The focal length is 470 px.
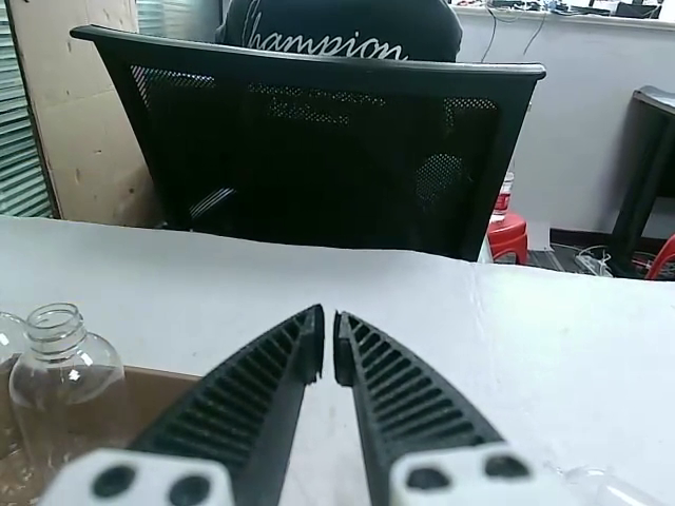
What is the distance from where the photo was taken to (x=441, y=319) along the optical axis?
1.269 feet

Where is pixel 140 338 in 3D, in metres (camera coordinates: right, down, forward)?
(-0.149, 0.062, 0.343)

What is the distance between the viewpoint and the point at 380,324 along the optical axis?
37.5 centimetres

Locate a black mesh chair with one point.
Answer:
(317, 148)

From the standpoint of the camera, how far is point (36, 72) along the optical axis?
957 millimetres

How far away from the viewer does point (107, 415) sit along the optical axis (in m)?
0.197

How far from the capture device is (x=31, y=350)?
0.579ft

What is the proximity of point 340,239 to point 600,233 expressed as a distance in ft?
6.009

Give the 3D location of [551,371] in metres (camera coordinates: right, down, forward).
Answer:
(0.146, 0.085, 0.341)

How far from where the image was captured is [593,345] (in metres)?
0.371

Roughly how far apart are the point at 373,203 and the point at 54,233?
0.334 m

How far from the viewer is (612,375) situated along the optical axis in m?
0.340

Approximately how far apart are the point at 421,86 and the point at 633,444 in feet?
1.041

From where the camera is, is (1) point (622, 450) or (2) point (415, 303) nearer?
(1) point (622, 450)

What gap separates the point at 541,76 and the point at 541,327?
0.214 meters

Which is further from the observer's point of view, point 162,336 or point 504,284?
point 504,284

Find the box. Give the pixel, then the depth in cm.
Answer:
(148, 394), 24.5 cm

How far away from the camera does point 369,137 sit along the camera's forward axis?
491 millimetres

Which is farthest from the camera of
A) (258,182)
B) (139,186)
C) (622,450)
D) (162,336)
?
(139,186)
